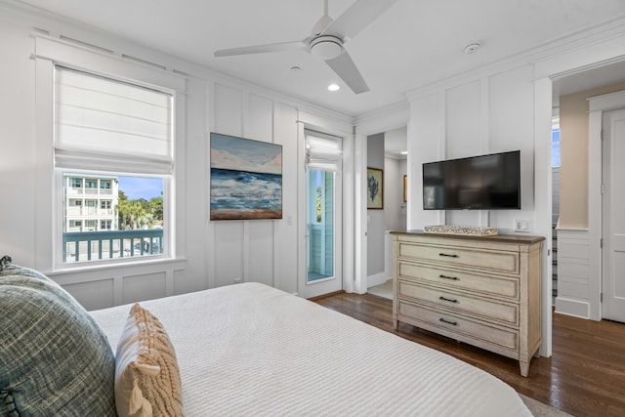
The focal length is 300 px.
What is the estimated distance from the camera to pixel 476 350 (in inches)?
106

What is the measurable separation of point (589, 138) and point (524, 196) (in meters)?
1.48

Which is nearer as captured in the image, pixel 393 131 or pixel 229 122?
pixel 229 122

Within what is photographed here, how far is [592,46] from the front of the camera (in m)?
2.45

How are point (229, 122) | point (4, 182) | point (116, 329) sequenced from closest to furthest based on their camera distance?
point (116, 329), point (4, 182), point (229, 122)

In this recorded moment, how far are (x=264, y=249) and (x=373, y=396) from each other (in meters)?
2.71

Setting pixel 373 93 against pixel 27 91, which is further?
pixel 373 93

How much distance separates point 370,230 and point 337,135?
170 centimetres

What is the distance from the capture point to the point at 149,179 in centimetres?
281

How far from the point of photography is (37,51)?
219 cm

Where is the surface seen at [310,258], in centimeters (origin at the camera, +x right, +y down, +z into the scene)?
(-4, 72, 431)

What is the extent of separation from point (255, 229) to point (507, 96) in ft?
9.64

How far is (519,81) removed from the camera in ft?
9.25

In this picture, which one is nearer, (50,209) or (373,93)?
(50,209)

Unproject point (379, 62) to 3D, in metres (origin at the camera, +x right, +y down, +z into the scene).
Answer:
(0.66, -1.44, 2.95)

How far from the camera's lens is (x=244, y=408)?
903 mm

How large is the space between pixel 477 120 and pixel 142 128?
3.28m

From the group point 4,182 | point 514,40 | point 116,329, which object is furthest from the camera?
point 514,40

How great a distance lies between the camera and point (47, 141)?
223 cm

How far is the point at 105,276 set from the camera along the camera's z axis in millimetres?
2479

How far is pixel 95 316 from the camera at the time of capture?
162cm

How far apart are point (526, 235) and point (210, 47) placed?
3.35m

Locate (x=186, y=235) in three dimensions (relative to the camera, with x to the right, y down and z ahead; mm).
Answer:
(-1240, 268, 2928)
